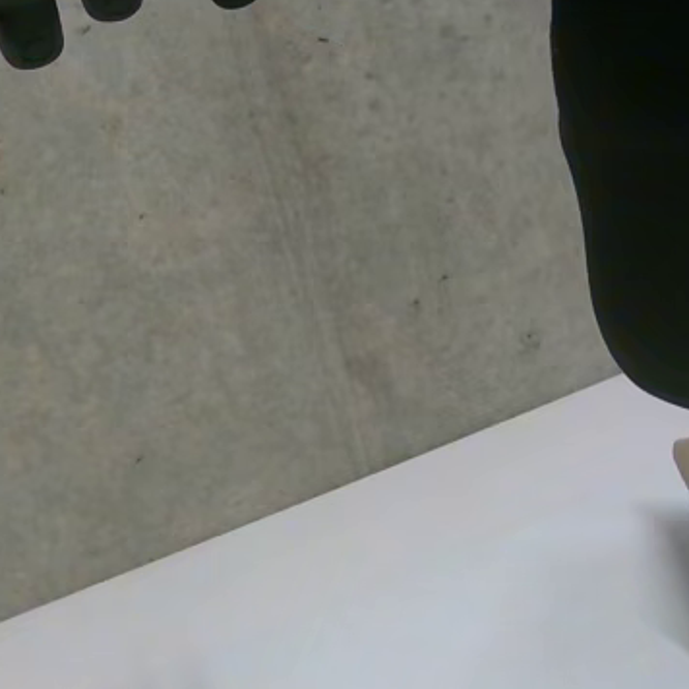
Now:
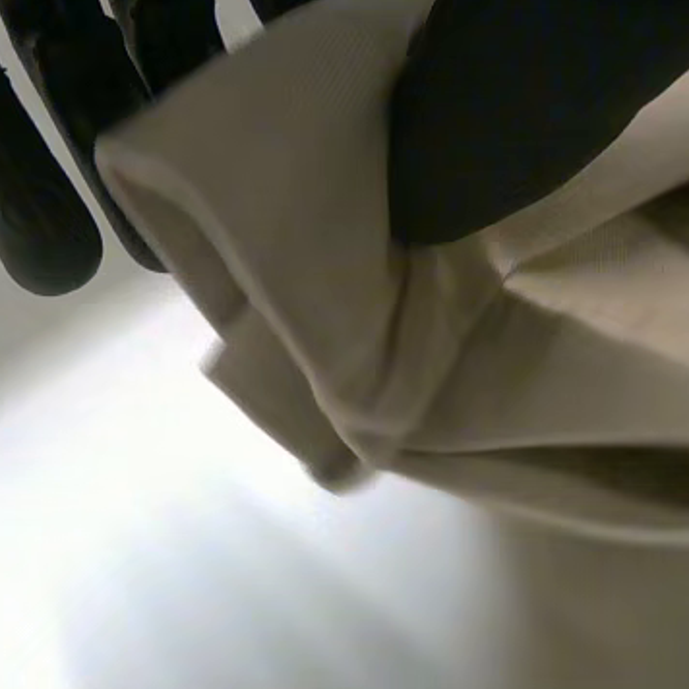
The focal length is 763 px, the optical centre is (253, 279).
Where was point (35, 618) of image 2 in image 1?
out of view
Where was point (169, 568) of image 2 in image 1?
out of view
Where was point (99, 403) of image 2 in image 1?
[233, 596]
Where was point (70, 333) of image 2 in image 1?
[221, 519]
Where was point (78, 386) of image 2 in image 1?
[219, 571]
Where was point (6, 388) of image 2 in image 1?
[160, 552]
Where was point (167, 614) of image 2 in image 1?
out of view
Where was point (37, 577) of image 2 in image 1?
out of view
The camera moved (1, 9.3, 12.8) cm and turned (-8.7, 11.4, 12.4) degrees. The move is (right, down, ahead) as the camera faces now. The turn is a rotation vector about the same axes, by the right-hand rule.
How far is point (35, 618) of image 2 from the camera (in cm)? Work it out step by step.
In image 1: out of view, so can't triangulate
Depth ~ 39.0 cm
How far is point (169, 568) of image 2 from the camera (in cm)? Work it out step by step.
In image 1: out of view, so can't triangulate
Depth ~ 38.1 cm
